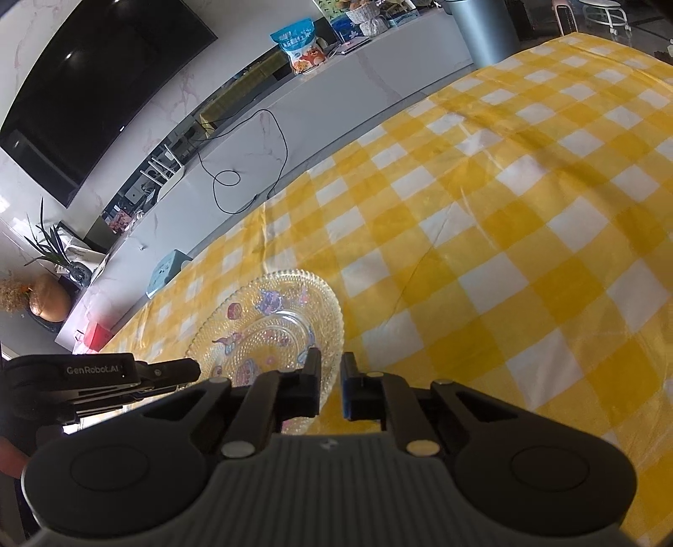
Question: Of the two, the surface at (150,118) and the surface at (86,269), which is closest to the camera?
(A) the surface at (150,118)
(B) the surface at (86,269)
Answer: A

Question: Of the two, the surface at (167,312) and the surface at (155,242), which is closest to the camera?
(A) the surface at (155,242)
(B) the surface at (167,312)
Answer: B

Question: Of the two, the surface at (138,143) and the surface at (407,276), which is closest to the camera?
(A) the surface at (407,276)
(B) the surface at (138,143)
Answer: A

Question: Say the depth of the surface at (125,110).
(A) 1.016 m
(B) 1.490 m
Answer: A

Question: dist the surface at (167,312) to the surface at (155,242)?
(A) 1.228 m
(B) 0.647 m
Answer: A

